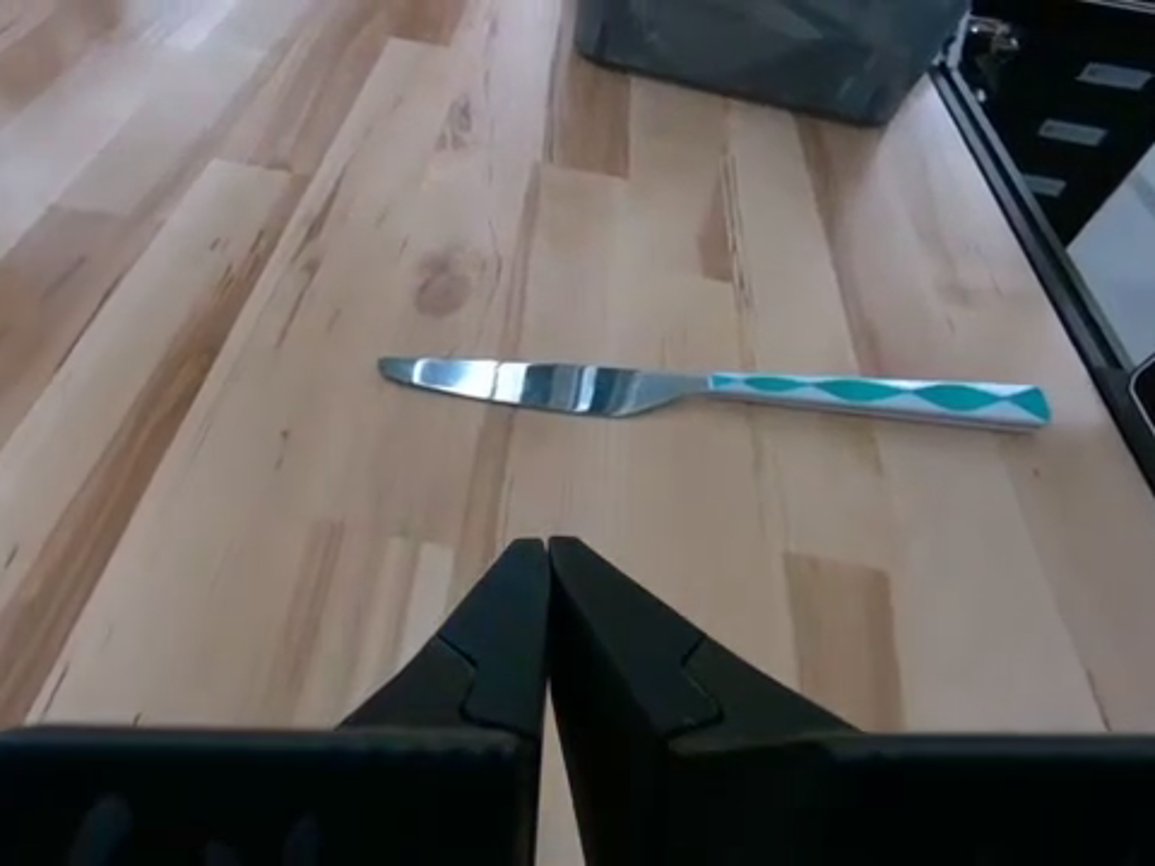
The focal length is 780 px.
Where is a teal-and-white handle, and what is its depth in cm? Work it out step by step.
Position in the image: (982, 405)
Edges: (708, 381), (1048, 409)
Size in pixels = sqrt((1048 - 708)^2 + (409 - 381)^2) = 341 px
Physical size ≈ 11.9 cm
Distance = focal length * physical size / size in pixels = 780 * 11.9 / 341 = 27.2 cm
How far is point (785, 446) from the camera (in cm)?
25.5
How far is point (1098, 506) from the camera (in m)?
0.254
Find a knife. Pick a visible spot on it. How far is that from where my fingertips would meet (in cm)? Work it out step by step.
Where the fingertips would meet: at (554, 576), depth ≈ 11.0 cm
Knife: at (576, 388), depth ≈ 26.1 cm
Ahead = object depth - fingertip depth = 26.1 - 11.0 = 15.1 cm
Right of the fingertips ≈ 2.1 cm
Down from the fingertips ≈ -3.6 cm
Distance = sqrt(ahead^2 + right^2 + down^2) = sqrt(15.1^2 + 2.1^2 + (-3.6)^2) = 15.7 cm
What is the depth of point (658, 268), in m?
0.311
